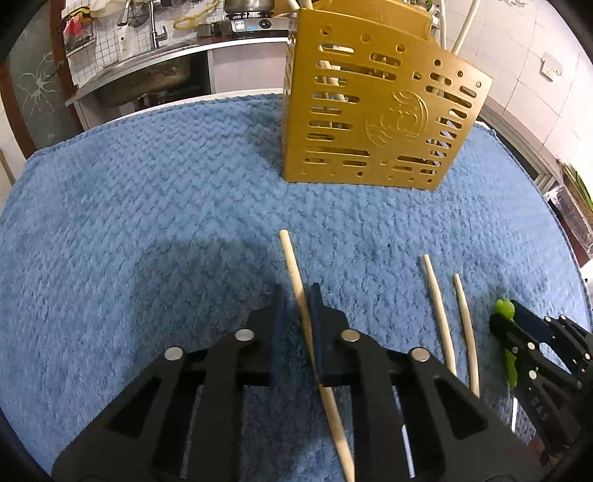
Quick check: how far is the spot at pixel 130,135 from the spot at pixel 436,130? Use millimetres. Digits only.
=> 323
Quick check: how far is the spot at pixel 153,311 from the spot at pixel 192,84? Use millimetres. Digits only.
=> 1085
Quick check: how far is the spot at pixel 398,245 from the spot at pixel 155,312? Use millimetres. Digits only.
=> 166
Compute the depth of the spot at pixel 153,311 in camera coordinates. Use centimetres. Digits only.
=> 11.1
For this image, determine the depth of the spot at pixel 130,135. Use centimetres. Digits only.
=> 20.8
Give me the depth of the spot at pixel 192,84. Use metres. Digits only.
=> 0.802
